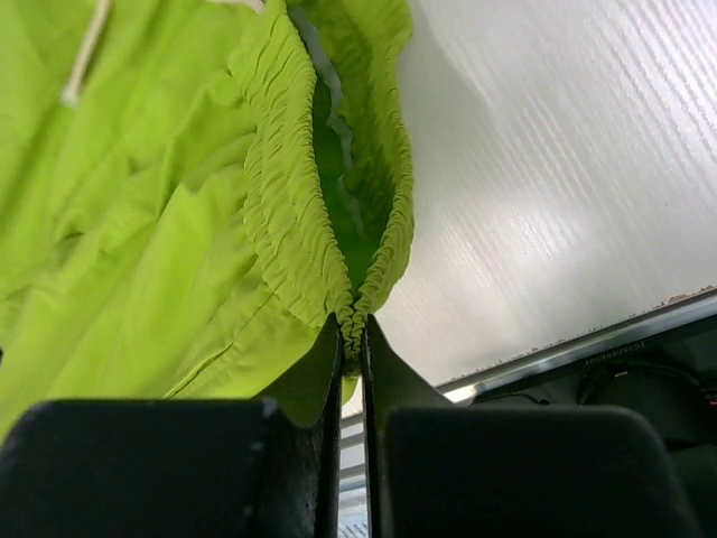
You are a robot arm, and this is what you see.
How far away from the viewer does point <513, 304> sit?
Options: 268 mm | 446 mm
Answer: 268 mm
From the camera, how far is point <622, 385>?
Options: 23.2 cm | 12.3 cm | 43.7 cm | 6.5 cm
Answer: 23.2 cm
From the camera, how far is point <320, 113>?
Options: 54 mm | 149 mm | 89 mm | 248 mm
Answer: 248 mm
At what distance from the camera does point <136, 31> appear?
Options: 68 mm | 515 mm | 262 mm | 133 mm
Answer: 262 mm
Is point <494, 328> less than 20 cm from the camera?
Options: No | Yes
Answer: No
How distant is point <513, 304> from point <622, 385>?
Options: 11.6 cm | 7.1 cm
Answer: 7.1 cm
